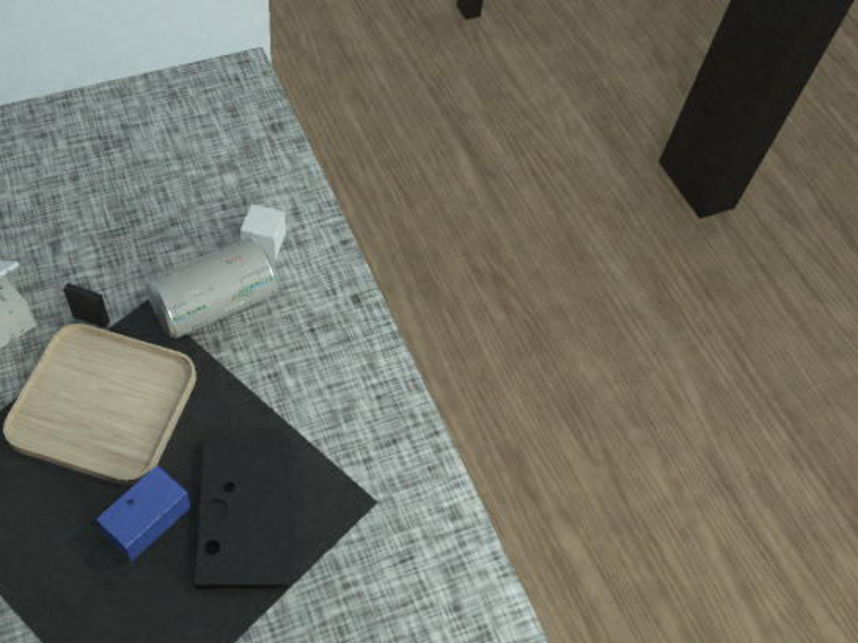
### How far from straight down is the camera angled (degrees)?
35°

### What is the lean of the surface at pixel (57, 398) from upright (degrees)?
90°

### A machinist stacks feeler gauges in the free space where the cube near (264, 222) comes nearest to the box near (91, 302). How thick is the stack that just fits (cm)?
16 cm

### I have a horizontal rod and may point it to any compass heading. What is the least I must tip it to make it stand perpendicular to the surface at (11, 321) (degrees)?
1°

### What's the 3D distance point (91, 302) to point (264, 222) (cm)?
20 cm

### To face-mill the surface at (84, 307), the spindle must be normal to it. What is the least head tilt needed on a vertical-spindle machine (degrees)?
90°

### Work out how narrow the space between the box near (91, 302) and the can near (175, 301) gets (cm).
4 cm

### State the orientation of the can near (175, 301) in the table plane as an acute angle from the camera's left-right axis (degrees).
33°

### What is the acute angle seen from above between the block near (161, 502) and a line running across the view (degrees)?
51°

